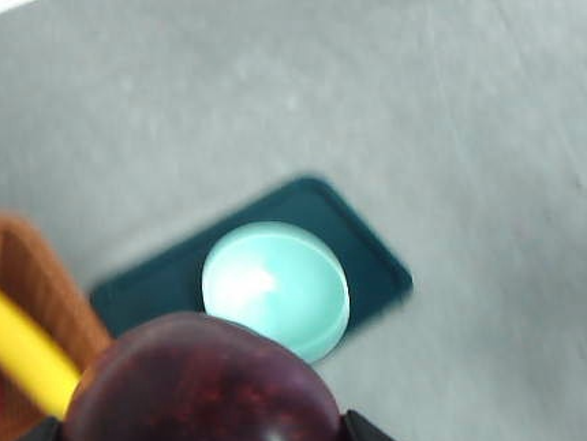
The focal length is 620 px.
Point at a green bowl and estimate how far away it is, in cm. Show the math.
Location: (276, 288)
Opposite edges: (210, 250), (349, 316)
Apparent span = √((349 − 210)² + (316 − 250)²) = 154 px
Physical span ≈ 12.7 cm
Distance = focal length × physical span ÷ apparent span = 620 × 12.7 ÷ 154 = 51.1 cm
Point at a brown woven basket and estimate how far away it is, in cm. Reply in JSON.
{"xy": [17, 249], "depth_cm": 50.8}
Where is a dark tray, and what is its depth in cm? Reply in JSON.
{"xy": [374, 272], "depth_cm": 58.1}
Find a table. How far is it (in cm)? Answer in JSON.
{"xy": [494, 119], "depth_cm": 68.1}
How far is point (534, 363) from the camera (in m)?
0.555
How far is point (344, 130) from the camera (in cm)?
65.9
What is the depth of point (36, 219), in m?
0.582
